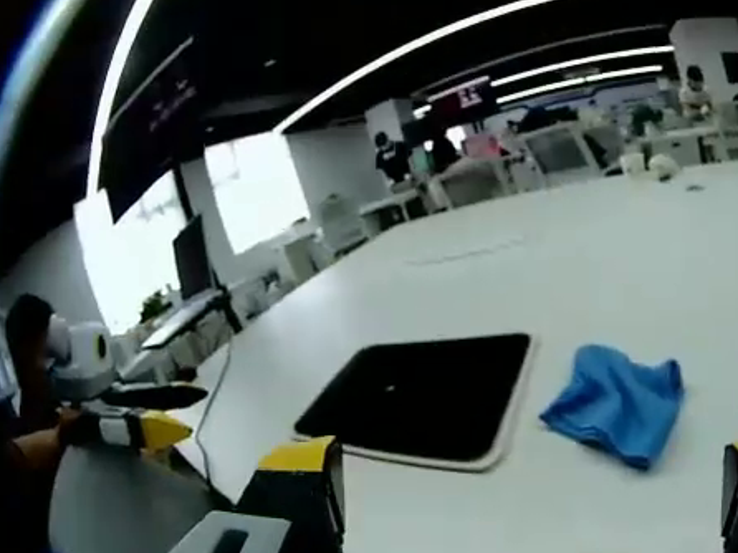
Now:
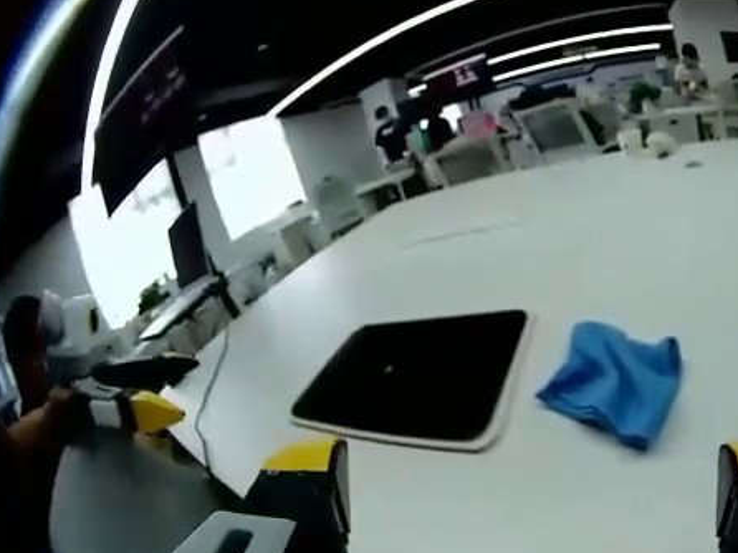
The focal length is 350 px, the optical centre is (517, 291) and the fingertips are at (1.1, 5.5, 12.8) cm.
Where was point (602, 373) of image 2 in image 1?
[604, 395]
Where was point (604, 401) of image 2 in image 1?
[607, 422]
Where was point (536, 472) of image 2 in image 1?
[539, 492]
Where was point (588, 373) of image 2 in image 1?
[590, 395]
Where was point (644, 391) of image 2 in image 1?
[646, 412]
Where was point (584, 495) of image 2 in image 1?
[587, 514]
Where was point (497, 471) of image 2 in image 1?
[500, 490]
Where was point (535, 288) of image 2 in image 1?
[538, 310]
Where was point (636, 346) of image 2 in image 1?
[638, 369]
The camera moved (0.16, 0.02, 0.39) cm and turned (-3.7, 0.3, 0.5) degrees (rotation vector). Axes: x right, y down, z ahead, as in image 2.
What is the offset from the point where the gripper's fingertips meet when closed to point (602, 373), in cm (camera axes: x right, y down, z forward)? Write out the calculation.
In image 1: (604, 395)
Lens distortion: small
Without the rotation = (604, 395) rotated by (3.7, -0.3, -0.5) degrees = (601, 370)
Shift in y = 370 - 373 = -3 px, too small to triangulate
Depth ≈ 21.5 cm
Right of the camera ≈ 5.4 cm
Down from the camera ≈ 5.2 cm
Offset = (right, down, depth) - fingertips = (5.4, 5.2, 21.5) - (1.1, 5.5, 12.8) = (4.3, -0.3, 8.7) cm
Would closing now pinch that exact spot? no
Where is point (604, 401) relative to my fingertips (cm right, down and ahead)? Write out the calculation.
In image 1: (607, 422)
Lens distortion: small
Without the rotation = (607, 422) rotated by (3.7, -0.3, -0.5) degrees = (604, 396)
Shift in y = 396 - 401 = -5 px, too small to triangulate
Depth ≈ 19.2 cm
Right of the camera ≈ 5.1 cm
Down from the camera ≈ 6.4 cm
Offset = (right, down, depth) - fingertips = (5.1, 6.4, 19.2) - (1.1, 5.5, 12.8) = (4.0, 0.9, 6.4) cm
Would closing now pinch that exact spot? no
